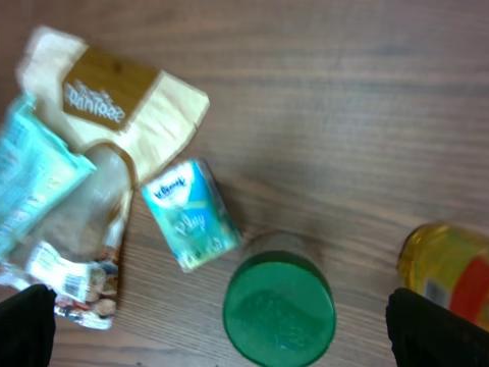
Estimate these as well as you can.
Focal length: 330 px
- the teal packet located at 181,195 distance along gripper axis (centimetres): 15.5
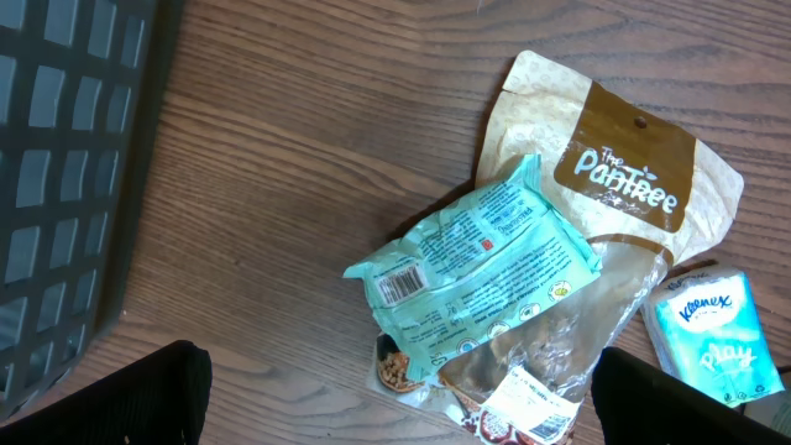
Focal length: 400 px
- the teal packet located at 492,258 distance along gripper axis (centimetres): 11.4
